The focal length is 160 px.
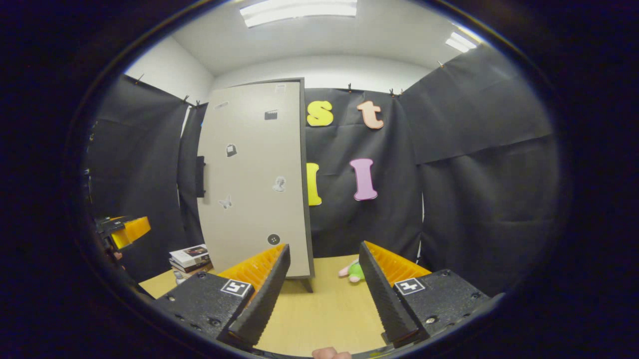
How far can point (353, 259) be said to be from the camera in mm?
902

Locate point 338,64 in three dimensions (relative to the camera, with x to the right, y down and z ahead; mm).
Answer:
(186, -1393, 1207)

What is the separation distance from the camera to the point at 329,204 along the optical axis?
1.063 meters

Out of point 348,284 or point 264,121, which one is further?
point 348,284

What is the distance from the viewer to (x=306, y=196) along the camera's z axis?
502 millimetres

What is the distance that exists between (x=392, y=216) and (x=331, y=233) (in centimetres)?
46.3

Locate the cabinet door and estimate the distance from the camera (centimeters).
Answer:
[252,179], 48.8 centimeters

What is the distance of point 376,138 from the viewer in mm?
1084

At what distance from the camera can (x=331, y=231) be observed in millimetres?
1055

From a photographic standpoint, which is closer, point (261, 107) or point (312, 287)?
point (261, 107)

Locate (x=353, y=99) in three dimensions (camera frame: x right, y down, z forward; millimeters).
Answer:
(273, -778, 1136)

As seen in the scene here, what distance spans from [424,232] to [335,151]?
98.2cm

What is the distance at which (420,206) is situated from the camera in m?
1.029

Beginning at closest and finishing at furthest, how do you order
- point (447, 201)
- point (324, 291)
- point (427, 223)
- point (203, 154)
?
point (203, 154)
point (324, 291)
point (447, 201)
point (427, 223)

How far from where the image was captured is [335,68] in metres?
1.196

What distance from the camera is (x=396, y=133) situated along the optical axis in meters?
1.077

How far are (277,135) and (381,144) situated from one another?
2.693ft

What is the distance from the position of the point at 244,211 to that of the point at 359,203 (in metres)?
0.782
